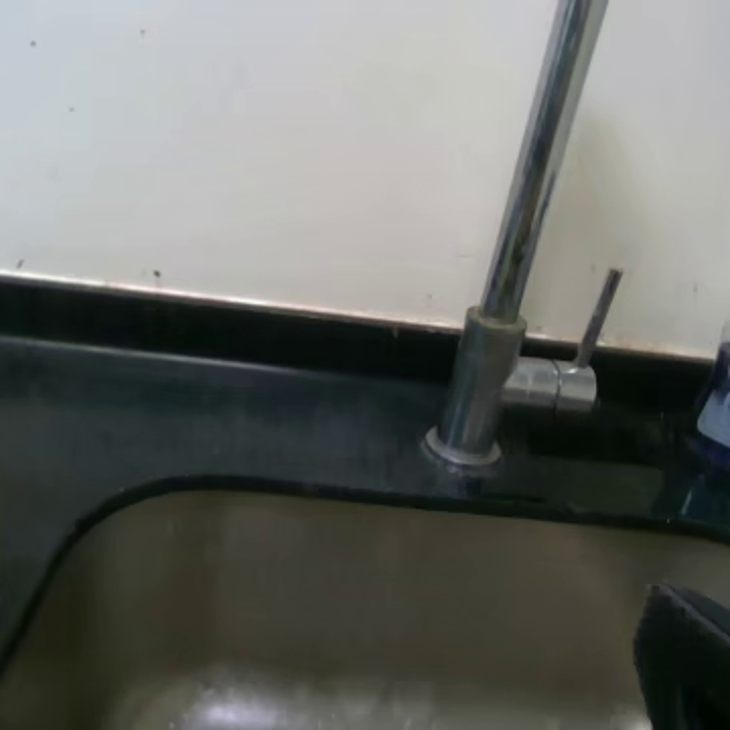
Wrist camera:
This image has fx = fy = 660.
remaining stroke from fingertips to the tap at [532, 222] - 31.4 centimetres
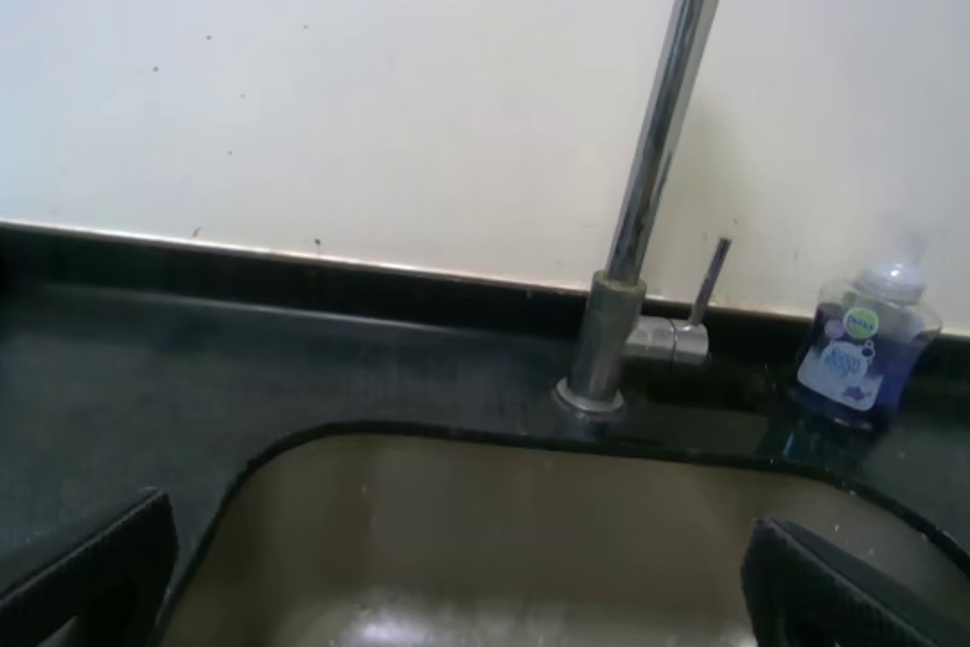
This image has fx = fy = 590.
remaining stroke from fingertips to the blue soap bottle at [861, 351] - 30.3 centimetres
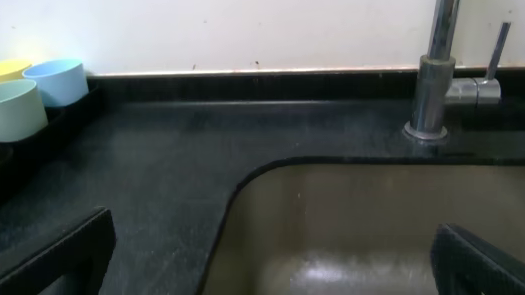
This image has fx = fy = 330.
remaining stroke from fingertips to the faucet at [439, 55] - 29.6 centimetres
